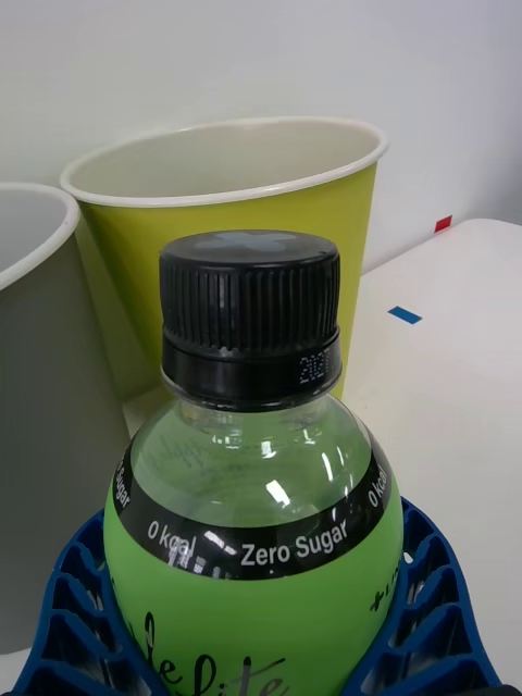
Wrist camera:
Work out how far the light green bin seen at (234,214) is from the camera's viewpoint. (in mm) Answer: Estimated at 205 mm.
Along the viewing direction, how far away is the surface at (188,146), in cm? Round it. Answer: 36 cm.
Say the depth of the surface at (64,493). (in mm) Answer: Estimated at 219 mm.
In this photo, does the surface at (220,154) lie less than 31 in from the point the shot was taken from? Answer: Yes
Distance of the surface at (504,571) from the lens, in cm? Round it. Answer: Somewhere near 27 cm.
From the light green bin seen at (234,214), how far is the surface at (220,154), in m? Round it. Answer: About 0.19 m apart.
